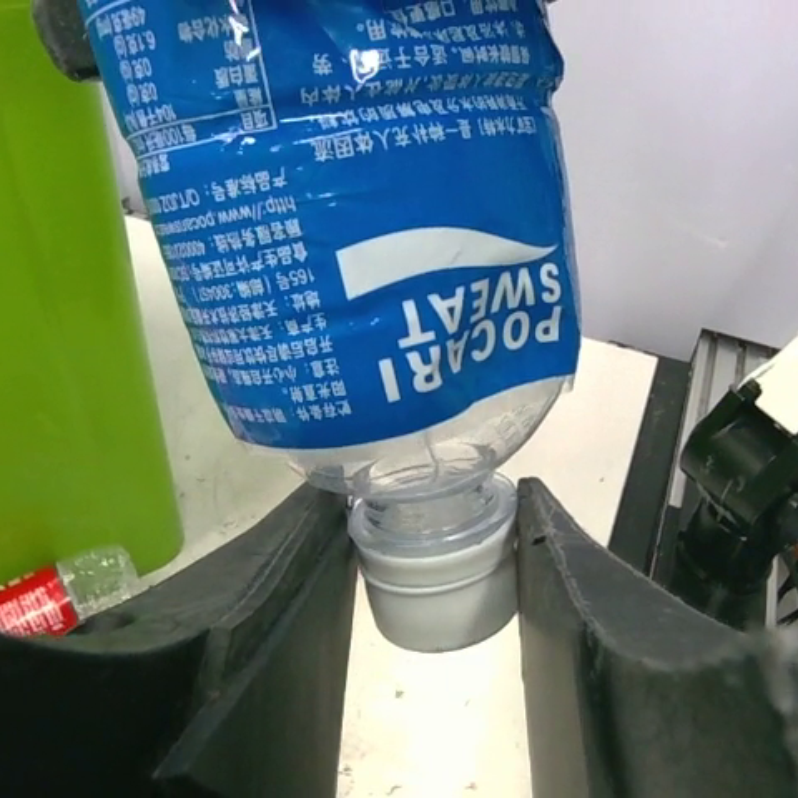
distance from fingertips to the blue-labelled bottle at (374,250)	7.0 cm.
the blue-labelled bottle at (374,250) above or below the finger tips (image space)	Above.
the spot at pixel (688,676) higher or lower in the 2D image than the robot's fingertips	Lower.
